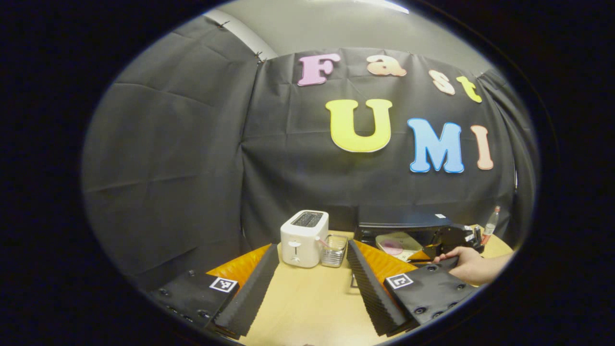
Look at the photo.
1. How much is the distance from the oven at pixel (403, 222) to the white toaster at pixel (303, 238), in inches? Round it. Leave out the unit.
13
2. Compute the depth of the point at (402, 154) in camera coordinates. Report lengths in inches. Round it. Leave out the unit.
26
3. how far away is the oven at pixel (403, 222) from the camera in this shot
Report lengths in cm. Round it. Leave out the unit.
40
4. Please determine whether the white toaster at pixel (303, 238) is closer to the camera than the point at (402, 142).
yes
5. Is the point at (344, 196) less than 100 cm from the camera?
yes
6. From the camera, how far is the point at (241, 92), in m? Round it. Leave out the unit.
0.81
